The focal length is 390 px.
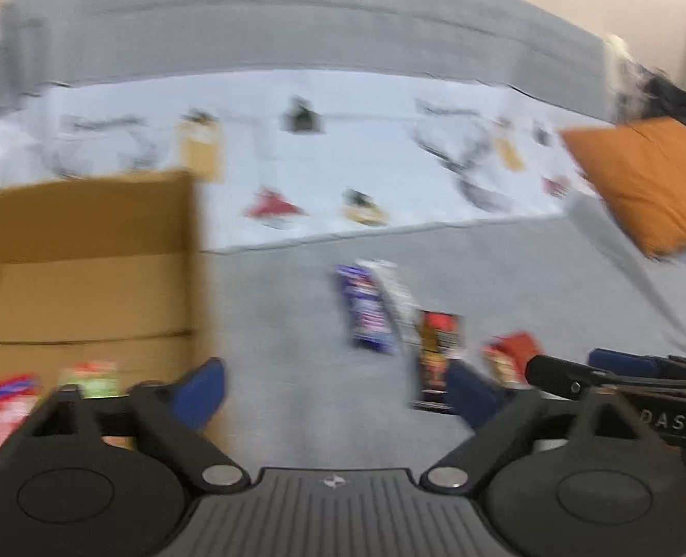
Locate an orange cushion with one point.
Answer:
(657, 184)

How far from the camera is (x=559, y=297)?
0.490 m

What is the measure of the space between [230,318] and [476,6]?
0.794 metres

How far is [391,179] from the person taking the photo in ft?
2.054

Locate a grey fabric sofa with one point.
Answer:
(296, 287)

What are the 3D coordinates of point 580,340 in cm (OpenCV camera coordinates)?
(30.4, 8.1, 42.4)

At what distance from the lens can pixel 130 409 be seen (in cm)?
8.2

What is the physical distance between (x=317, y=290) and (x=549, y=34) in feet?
2.935

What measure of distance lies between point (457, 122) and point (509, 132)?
147 millimetres

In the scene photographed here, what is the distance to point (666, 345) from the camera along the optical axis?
1.392ft

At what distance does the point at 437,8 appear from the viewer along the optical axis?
2.040 ft

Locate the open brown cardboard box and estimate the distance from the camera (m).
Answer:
(90, 287), 0.349 m

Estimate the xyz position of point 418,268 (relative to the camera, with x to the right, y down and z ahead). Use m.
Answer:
(0.100, -0.013, 0.502)

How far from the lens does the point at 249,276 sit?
0.449 meters

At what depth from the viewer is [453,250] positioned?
0.545 meters

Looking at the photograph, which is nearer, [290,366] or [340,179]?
[290,366]

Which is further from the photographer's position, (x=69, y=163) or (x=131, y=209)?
(x=69, y=163)

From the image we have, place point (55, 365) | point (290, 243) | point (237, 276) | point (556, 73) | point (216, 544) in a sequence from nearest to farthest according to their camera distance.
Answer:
point (216, 544), point (55, 365), point (237, 276), point (290, 243), point (556, 73)

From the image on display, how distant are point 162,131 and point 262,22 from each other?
248mm

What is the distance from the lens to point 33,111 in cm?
40.6

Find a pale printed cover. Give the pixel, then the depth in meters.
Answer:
[348, 158], 0.607 meters
